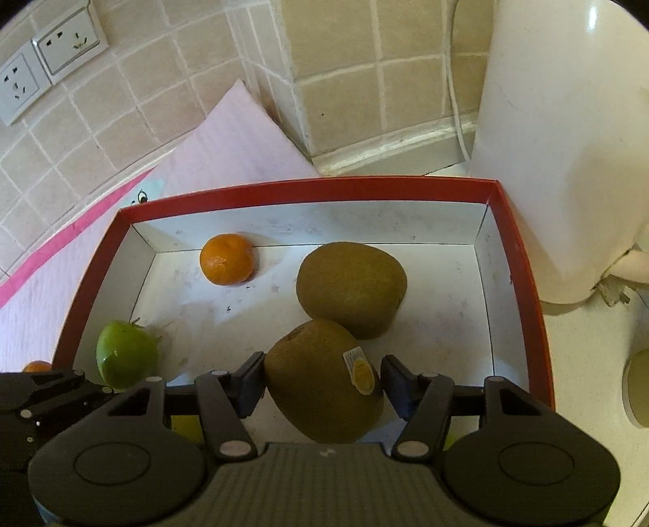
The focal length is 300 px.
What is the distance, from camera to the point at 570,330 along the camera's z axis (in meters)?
0.193

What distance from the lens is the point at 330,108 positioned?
22.5 cm

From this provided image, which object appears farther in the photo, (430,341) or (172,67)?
(172,67)

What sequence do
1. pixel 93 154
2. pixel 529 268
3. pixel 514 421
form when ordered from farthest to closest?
pixel 93 154, pixel 529 268, pixel 514 421

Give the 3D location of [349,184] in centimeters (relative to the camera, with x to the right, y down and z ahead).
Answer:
(1.5, -6.6, 18.7)

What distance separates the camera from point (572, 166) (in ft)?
0.382

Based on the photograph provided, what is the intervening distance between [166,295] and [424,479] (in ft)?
0.844

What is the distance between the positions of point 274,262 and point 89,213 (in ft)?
1.061

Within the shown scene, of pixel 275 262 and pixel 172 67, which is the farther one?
pixel 172 67

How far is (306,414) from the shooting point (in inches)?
4.46

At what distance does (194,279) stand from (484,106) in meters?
0.273

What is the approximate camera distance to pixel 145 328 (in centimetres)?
23.2

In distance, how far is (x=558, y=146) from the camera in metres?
0.117

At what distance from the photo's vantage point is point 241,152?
272 millimetres

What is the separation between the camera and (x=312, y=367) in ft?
0.374

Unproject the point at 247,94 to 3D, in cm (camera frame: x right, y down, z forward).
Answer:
(-8.1, -19.7, 25.6)

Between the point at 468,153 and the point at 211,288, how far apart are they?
307mm

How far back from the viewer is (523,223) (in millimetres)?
171

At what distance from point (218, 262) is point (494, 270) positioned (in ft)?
0.639

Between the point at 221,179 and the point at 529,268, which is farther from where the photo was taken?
the point at 221,179

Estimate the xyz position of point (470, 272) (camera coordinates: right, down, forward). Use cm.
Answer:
(10.9, -1.1, 21.0)

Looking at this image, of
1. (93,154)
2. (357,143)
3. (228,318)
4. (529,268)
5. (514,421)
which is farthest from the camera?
(93,154)

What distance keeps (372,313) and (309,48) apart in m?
0.198
